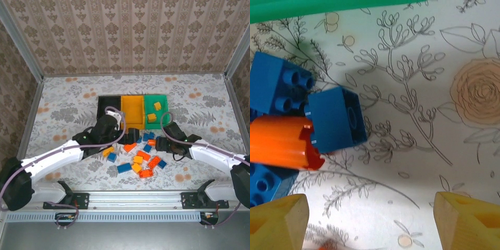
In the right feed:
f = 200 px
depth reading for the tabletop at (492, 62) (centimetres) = 11.7
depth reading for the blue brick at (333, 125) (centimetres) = 10.2
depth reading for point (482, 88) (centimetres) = 11.8
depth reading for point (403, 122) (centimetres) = 12.7
